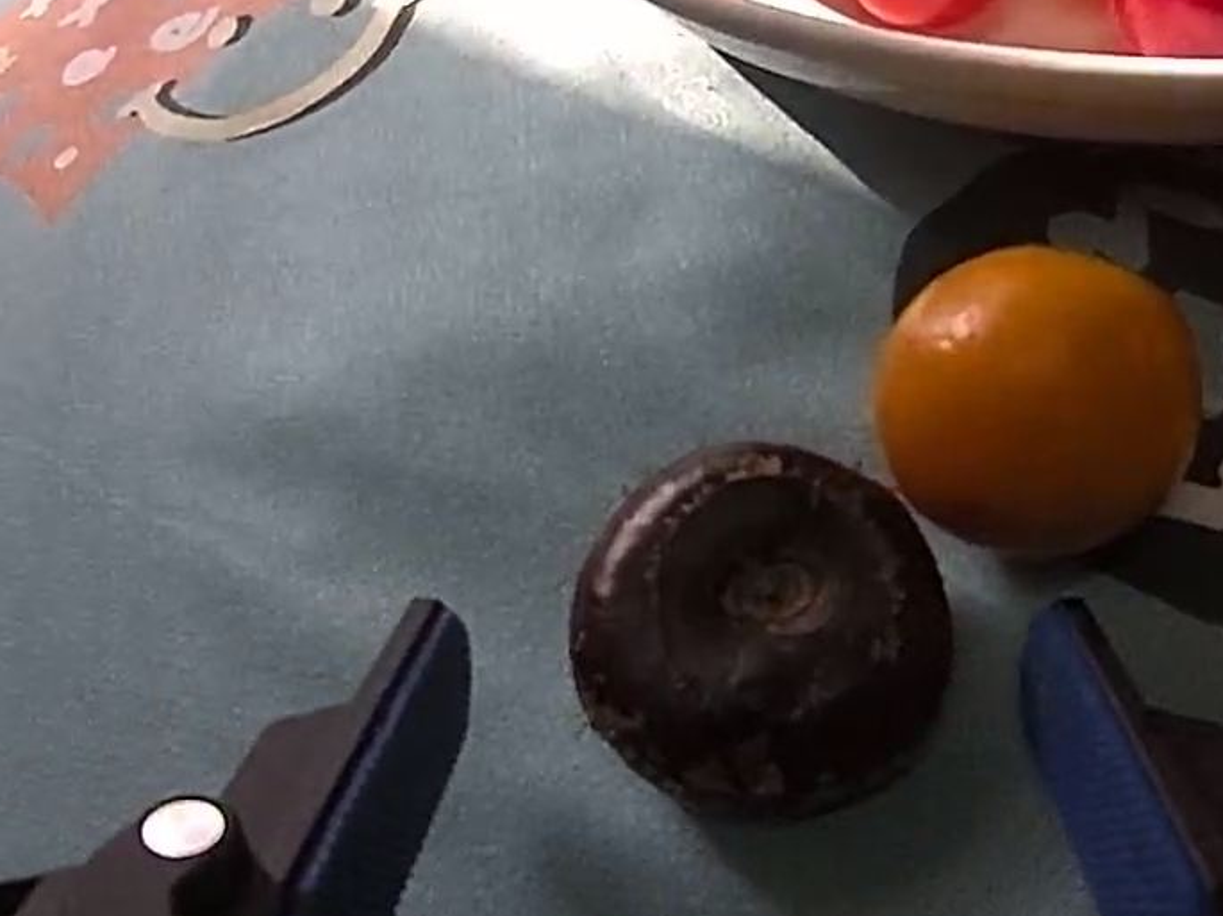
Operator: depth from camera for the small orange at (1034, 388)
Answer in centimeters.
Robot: 11.4 centimeters
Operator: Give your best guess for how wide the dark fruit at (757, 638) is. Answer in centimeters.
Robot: 4.2 centimeters
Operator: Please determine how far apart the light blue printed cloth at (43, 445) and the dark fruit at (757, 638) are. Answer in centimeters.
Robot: 14.4 centimeters
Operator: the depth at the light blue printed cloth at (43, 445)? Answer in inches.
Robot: 6.8 inches
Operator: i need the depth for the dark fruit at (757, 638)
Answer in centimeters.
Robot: 11.4 centimeters
